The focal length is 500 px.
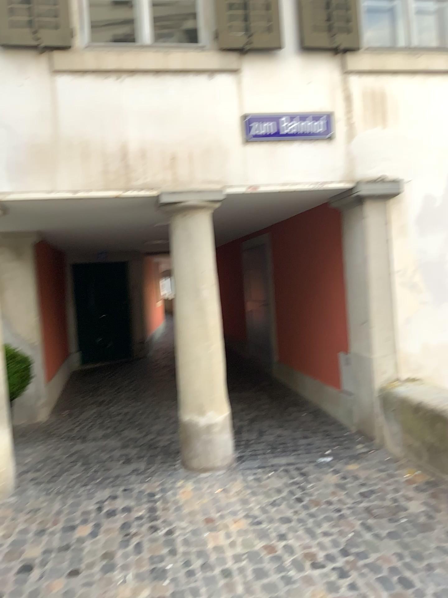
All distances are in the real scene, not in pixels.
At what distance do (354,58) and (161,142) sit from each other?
1796 mm

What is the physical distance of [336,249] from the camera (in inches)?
185

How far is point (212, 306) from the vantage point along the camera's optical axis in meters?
4.03

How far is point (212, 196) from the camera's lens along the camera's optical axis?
392 centimetres

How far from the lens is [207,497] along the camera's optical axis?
11.5ft

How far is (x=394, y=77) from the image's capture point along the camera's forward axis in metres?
4.25

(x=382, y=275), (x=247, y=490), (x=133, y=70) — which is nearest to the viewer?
(x=247, y=490)

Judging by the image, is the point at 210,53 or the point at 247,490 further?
the point at 210,53

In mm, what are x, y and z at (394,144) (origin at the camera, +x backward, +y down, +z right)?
(-4270, -1305, 1452)

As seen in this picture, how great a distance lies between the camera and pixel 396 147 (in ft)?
14.0

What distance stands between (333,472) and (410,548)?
3.55 ft

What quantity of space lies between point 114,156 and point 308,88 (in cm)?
169

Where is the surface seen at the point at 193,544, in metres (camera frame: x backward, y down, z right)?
(-2.93, 1.45, -0.18)

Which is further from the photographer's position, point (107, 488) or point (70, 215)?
point (70, 215)

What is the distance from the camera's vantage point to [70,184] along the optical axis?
3.75 meters

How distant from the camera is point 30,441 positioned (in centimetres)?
486

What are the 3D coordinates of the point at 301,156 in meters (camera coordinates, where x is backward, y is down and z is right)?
(-4.12, -1.16, 0.63)

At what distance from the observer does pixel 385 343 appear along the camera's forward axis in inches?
170

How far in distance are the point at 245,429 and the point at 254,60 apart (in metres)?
3.33

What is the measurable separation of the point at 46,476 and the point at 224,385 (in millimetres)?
1611

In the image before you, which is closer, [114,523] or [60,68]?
[114,523]

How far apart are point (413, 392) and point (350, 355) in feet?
2.26

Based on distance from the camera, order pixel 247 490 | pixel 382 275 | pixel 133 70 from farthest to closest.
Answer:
pixel 382 275 > pixel 133 70 > pixel 247 490
